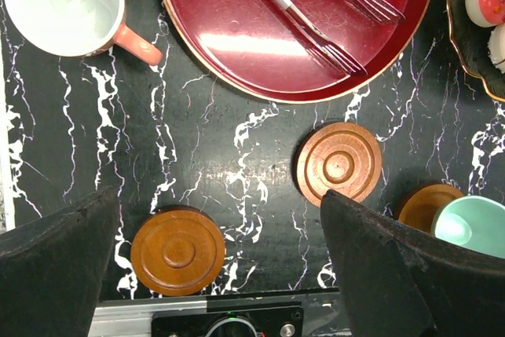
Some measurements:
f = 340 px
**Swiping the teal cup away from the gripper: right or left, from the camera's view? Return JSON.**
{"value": "right"}

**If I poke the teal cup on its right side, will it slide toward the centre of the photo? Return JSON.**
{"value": "yes"}

